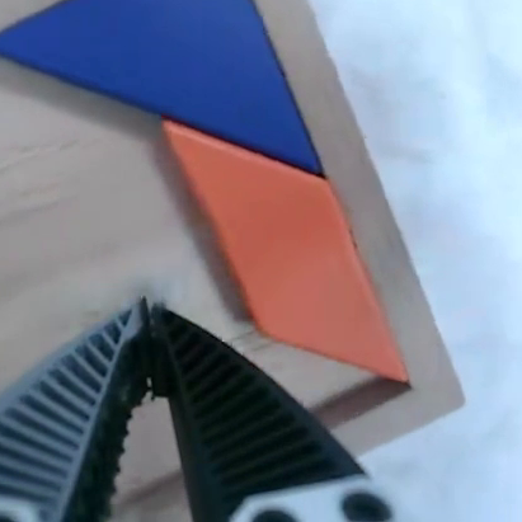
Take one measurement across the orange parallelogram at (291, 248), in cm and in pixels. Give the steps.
Real size ≈ 2.6 cm
Edge pixels: (233, 277), (348, 222)
Apparent size = √((348 − 233)² + (277 − 222)²) = 127 px
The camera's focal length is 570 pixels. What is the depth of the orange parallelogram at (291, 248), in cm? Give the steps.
Distance from the camera = focal length × real size / apparent size = 570 × 2.6 / 127 = 11.7 cm
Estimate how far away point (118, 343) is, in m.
0.108
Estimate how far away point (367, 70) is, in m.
0.120
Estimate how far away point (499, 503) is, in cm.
14.1
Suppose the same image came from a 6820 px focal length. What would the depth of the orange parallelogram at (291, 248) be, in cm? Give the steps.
Distance from the camera = focal length × real size / apparent size = 6820 × 2.6 / 127 = 139.6 cm
